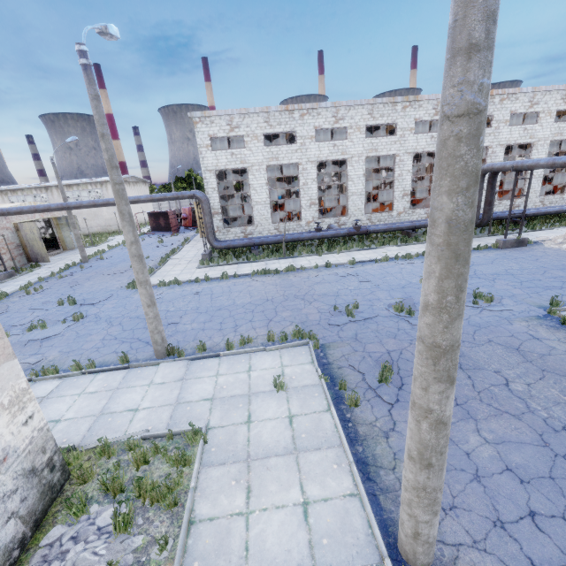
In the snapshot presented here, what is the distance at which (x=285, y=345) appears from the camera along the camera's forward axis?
9.67 m

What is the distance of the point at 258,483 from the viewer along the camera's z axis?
213 inches

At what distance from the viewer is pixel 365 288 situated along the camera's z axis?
14.2 m

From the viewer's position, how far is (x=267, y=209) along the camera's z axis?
2620cm

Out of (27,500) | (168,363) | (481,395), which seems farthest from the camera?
(168,363)

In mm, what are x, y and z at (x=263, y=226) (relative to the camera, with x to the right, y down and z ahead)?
(-1793, -5296, 26688)

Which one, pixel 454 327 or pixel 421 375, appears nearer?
pixel 454 327

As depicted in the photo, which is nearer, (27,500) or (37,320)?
(27,500)

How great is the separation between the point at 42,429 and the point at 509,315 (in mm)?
14038

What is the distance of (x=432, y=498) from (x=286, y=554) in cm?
245

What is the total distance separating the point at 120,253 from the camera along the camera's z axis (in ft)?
95.1

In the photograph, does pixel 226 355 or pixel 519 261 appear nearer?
pixel 226 355

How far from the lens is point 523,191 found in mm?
28281

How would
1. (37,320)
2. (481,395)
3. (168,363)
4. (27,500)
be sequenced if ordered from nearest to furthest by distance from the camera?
(27,500) → (481,395) → (168,363) → (37,320)

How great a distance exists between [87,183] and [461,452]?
174 feet

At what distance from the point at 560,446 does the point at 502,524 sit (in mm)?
2383

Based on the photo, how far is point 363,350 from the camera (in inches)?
362

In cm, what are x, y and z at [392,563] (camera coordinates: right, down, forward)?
(159, 409, 412)

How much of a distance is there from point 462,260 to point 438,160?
913mm

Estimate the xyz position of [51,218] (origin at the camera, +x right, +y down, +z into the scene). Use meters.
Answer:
(-26.06, -7.23, 31.89)

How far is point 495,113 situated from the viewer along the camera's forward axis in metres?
25.5

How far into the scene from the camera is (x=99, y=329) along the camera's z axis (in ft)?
40.8

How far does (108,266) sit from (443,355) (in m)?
26.6
